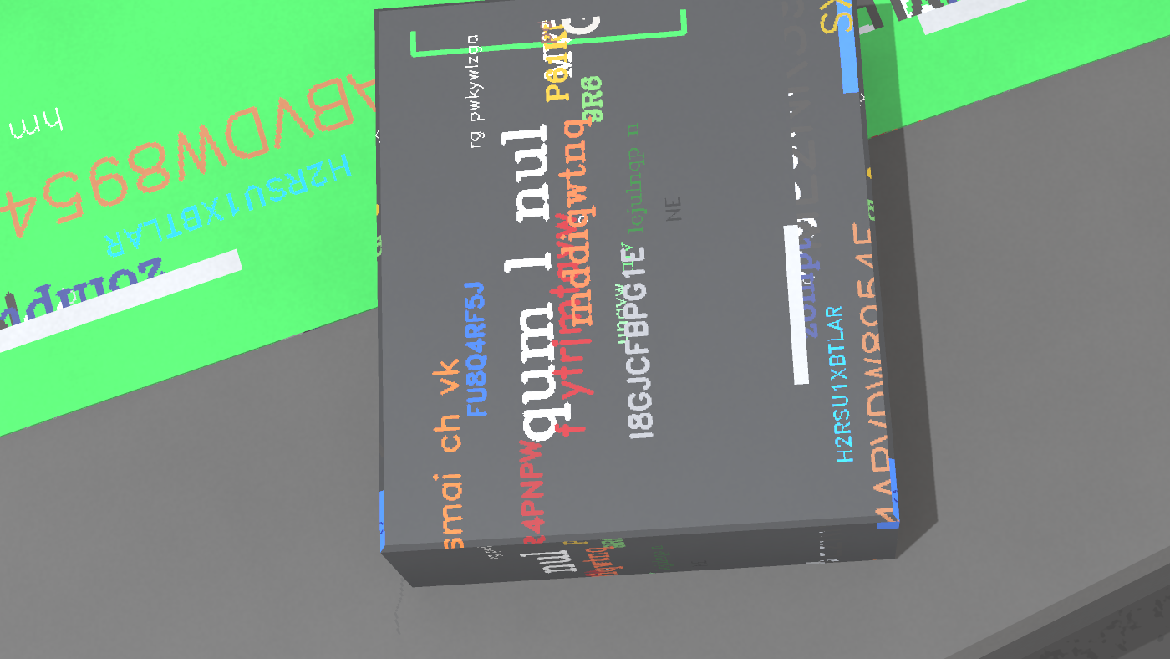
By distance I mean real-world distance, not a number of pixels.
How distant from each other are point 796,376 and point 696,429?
16 mm

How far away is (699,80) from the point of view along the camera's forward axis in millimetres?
328

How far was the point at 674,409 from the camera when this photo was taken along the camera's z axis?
31.4 centimetres

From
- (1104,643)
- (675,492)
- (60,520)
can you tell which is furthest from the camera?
(1104,643)

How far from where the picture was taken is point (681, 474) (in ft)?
1.020

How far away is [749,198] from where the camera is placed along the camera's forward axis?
0.322 metres

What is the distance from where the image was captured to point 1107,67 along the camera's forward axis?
13.83 inches

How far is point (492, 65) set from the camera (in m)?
0.332

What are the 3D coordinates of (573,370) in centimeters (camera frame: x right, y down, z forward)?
(-0.2, 0.6, 31.7)

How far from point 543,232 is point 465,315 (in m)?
0.017

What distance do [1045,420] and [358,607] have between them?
10.6cm

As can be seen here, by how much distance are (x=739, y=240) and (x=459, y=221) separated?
4.0 centimetres

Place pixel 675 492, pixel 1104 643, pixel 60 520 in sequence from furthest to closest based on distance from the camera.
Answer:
pixel 1104 643 > pixel 60 520 > pixel 675 492

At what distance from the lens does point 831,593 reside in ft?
1.087

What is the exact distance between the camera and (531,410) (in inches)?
12.44

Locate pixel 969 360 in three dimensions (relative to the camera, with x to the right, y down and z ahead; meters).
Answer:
(0.058, 0.005, 0.340)

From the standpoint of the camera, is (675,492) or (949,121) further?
(949,121)

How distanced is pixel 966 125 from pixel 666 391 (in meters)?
0.072

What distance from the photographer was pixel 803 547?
0.320 metres

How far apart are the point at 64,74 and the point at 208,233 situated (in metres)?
0.038

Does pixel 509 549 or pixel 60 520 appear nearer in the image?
pixel 509 549

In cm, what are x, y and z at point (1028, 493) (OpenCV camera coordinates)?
(6.5, 2.4, 33.3)
